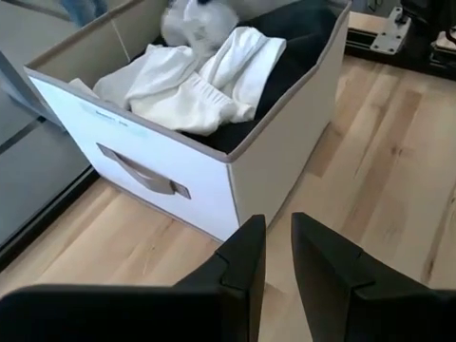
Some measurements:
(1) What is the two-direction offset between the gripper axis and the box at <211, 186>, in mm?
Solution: Go 44 mm to the left and 56 mm down.
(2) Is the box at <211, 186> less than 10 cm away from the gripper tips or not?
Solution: no
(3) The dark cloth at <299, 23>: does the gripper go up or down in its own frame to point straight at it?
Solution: Move up.
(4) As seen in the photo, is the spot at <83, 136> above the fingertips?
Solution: Yes.
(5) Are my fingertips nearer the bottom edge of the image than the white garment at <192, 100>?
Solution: Yes.
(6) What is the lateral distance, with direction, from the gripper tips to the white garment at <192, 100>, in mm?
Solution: Looks like 73 mm to the left.
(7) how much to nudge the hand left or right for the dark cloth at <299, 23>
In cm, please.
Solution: Just about 5.5 cm to the right.
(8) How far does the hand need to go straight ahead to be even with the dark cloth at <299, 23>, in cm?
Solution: 32.8 cm in the pointing direction.
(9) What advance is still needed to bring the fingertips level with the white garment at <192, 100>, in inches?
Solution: 10.3 in along the approach axis.
